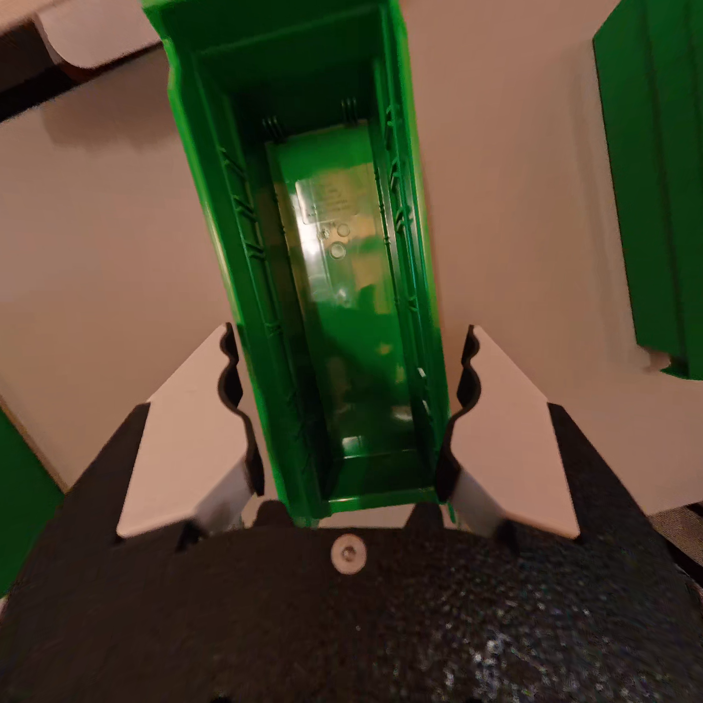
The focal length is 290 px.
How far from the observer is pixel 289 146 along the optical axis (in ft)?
0.68

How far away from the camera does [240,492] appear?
6.8 centimetres

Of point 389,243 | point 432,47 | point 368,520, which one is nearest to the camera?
point 389,243

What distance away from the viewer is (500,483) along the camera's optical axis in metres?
0.07

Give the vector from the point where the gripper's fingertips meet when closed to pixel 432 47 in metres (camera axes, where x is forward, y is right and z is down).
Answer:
(0.091, 0.067, -0.237)

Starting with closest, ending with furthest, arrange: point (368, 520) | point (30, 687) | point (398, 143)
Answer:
point (30, 687)
point (398, 143)
point (368, 520)

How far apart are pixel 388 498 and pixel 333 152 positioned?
0.25 m

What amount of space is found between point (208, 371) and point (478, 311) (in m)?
0.26

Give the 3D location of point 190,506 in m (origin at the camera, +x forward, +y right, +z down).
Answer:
(0.060, -0.033, 0.032)

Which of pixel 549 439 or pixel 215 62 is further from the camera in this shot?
pixel 215 62

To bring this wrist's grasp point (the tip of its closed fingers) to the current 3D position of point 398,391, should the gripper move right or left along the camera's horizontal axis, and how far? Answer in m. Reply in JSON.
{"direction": "right", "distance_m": 0.038}

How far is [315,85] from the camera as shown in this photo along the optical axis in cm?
17.1

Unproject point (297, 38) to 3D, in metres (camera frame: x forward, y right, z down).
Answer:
(0.143, -0.026, -0.151)

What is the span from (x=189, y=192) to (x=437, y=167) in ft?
0.74

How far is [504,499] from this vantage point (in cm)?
6.2

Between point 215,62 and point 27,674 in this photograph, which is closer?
point 27,674

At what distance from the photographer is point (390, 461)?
0.24 m

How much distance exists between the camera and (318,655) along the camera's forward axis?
4.0 cm

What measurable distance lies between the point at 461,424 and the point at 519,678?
48 millimetres

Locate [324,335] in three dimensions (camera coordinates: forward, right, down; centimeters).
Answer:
(22.9, -2.1, -1.3)

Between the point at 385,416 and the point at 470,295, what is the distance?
14.4 cm

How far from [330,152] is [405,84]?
9.3 centimetres

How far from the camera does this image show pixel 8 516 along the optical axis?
28.6cm

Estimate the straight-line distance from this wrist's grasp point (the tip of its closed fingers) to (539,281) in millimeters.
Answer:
223

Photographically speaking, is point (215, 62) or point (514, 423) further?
point (215, 62)

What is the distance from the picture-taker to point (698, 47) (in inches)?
6.77

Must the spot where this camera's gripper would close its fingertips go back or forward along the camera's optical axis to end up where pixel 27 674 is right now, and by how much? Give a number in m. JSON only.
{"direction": "back", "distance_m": 0.112}
